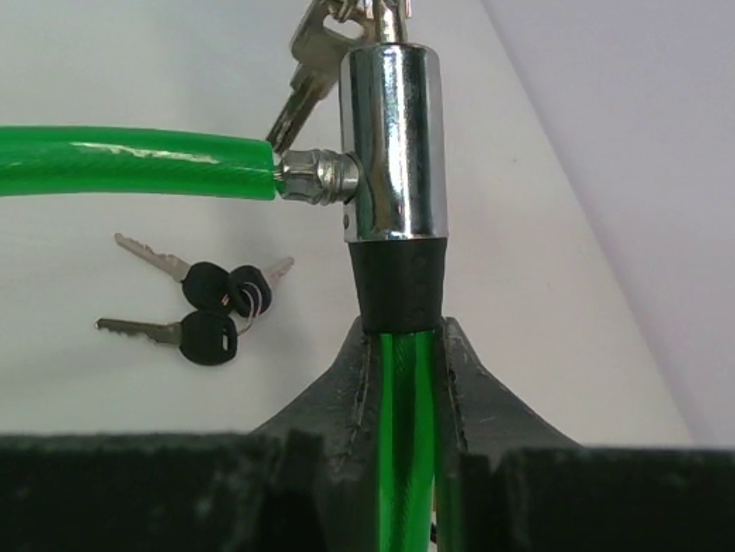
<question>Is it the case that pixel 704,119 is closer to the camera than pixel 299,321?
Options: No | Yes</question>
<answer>No</answer>
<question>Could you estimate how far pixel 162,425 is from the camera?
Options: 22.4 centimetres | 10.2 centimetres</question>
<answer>22.4 centimetres</answer>
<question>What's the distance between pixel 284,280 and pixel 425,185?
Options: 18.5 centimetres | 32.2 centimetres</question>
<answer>18.5 centimetres</answer>
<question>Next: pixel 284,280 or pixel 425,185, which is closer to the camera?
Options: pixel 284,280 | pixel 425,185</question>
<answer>pixel 425,185</answer>
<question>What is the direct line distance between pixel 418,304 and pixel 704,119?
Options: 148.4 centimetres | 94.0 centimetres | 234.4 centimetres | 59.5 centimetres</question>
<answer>59.5 centimetres</answer>
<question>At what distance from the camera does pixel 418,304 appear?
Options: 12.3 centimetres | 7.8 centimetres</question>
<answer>12.3 centimetres</answer>
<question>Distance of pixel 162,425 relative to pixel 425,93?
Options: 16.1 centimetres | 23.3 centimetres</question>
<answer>16.1 centimetres</answer>
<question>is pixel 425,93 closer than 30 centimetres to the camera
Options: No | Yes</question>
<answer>Yes</answer>
